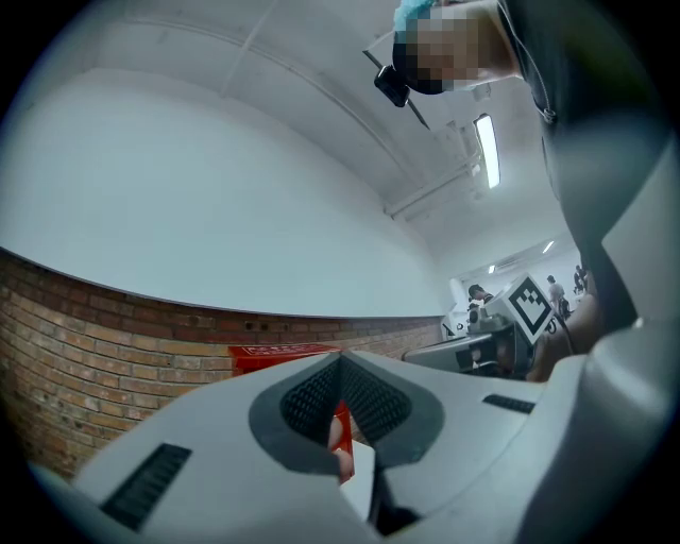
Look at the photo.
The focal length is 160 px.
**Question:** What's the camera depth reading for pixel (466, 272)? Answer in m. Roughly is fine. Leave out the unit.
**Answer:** 2.7

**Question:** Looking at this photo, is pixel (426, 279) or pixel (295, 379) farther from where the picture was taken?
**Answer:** pixel (426, 279)

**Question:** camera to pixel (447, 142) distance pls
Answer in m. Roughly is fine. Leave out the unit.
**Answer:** 1.4

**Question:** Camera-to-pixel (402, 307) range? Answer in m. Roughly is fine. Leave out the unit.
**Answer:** 1.5

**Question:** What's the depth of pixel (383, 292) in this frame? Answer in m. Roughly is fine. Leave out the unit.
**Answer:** 1.3

